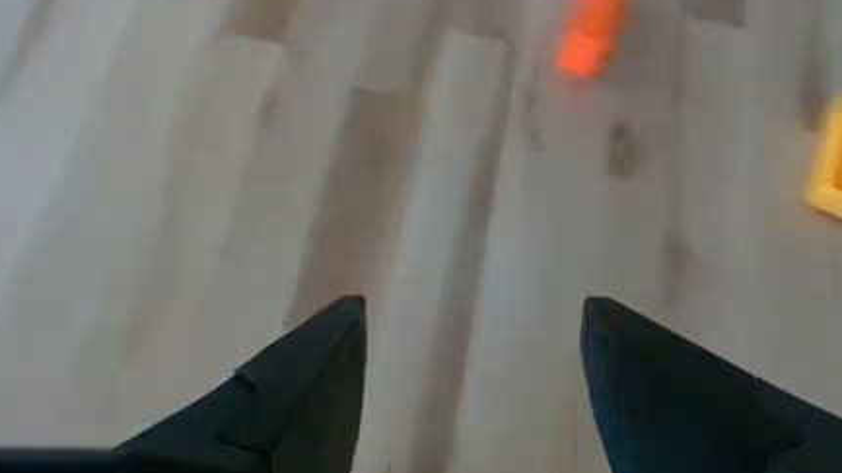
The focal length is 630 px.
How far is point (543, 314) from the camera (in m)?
0.306
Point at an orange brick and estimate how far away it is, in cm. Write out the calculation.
Position in the image: (596, 8)
Opposite edges: (573, 6), (622, 19)
Size in the image = √((622 − 573)² + (19 − 6)²) = 51 px
Actual size ≈ 2.7 cm
Distance from the camera = focal length × actual size / size in the image = 630 × 2.7 / 51 = 33.4 cm
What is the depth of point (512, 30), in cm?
36.8
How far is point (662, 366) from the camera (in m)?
0.080
